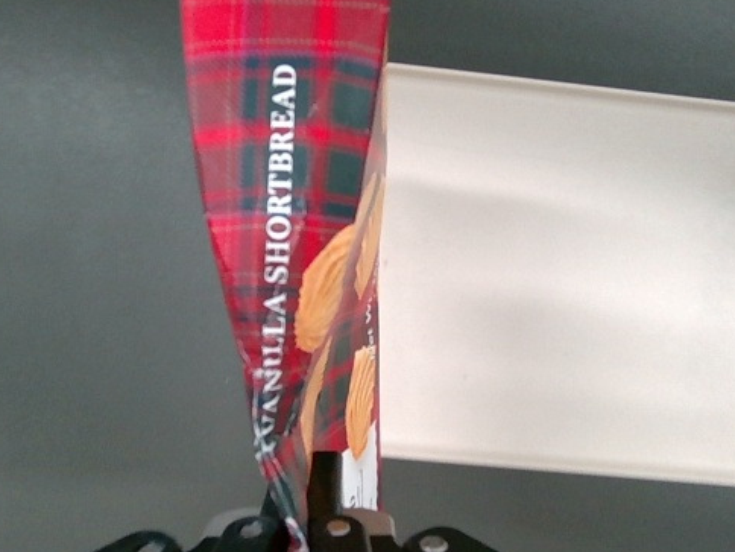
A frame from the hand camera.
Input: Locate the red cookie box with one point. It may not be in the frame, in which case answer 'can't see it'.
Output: (x=298, y=207)
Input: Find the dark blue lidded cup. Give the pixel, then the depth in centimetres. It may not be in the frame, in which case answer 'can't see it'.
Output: can't see it
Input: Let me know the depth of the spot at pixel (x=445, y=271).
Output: I'd say 41.0 centimetres.
